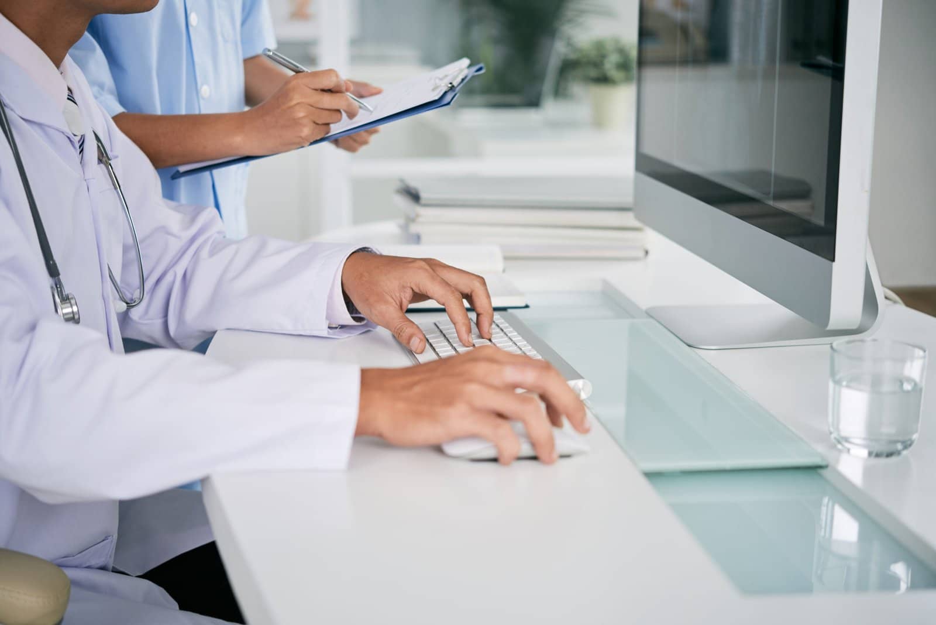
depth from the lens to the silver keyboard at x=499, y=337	1.27 metres
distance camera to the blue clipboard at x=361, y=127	1.46 metres
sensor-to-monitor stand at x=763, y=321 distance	1.39 metres
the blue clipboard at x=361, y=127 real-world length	0.30 metres
